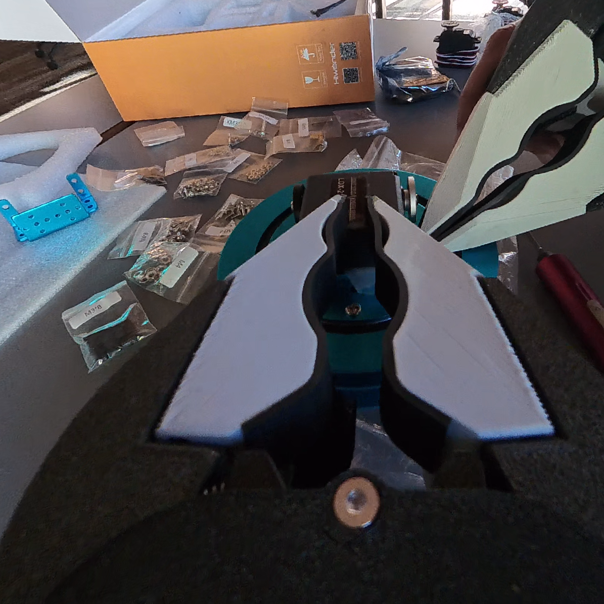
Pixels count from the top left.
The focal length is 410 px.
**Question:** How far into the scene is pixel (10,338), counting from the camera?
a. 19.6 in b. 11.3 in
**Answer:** b.

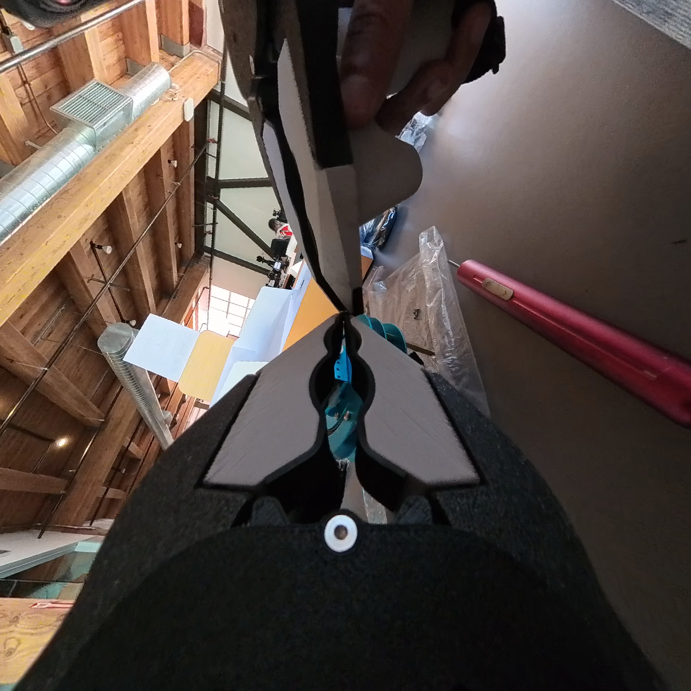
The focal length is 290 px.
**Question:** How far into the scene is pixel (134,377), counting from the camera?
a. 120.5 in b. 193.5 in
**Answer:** b.

